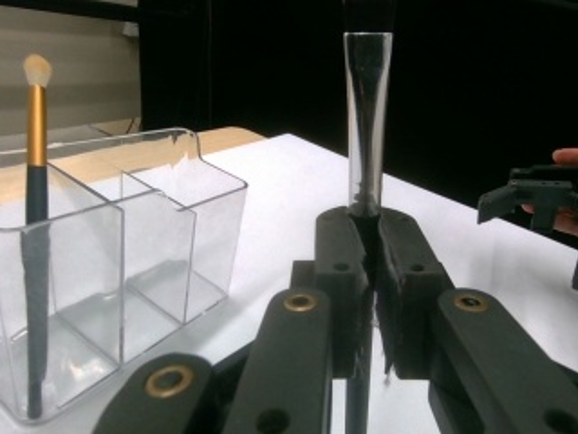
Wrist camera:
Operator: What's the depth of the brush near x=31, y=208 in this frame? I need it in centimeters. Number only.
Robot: 17.7
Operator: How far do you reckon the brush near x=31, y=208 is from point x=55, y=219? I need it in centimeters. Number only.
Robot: 4.5
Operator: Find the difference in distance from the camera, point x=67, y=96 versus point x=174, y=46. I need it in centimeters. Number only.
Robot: 23.9
